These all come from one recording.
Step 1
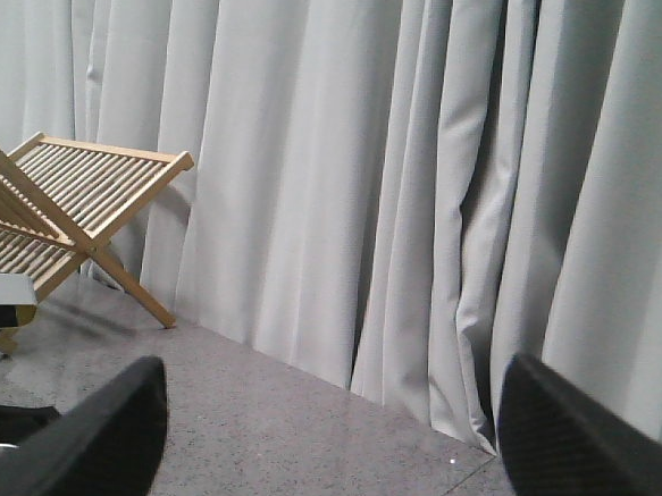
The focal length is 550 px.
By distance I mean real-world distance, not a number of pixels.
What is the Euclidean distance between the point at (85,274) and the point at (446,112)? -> 33.1 inches.
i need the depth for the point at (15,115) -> 50.3 inches.
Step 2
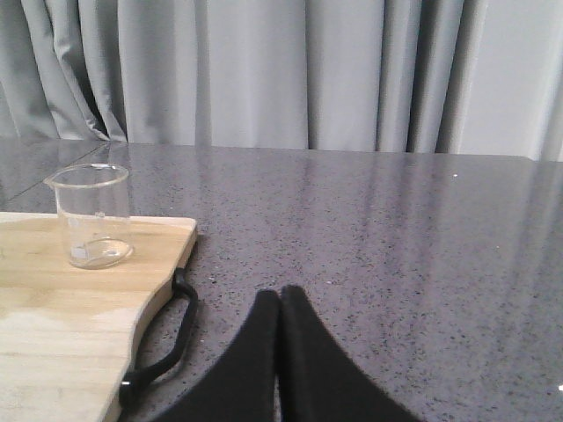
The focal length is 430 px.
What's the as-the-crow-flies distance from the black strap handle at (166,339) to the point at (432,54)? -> 23.3 inches.
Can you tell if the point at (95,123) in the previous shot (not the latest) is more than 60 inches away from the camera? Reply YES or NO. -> NO.
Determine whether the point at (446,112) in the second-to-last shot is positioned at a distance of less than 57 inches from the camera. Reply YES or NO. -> YES.
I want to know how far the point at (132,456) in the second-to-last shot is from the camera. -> 3.7 inches.
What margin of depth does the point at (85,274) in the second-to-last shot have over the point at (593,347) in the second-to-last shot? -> 24.0 inches.
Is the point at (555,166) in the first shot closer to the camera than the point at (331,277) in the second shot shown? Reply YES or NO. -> NO.
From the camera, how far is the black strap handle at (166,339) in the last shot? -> 10.3 inches.
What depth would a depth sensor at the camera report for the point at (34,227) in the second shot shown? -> 14.3 inches.
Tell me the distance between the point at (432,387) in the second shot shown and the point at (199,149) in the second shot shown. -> 21.0 inches.
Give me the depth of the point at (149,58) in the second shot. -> 26.2 inches.
